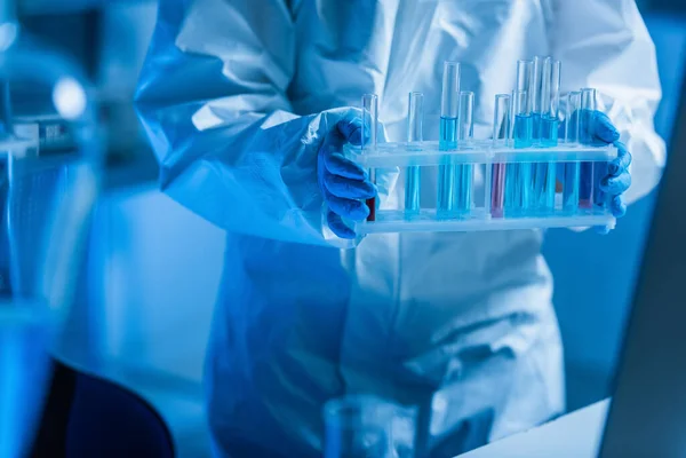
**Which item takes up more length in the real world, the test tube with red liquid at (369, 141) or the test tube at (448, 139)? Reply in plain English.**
The test tube is physically larger.

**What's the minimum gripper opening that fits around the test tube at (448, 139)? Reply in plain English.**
Best guess: 1.6cm.

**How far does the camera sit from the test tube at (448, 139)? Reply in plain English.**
The depth is 106.6cm.

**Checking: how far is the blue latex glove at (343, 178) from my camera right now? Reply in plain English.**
104.3cm from the camera.

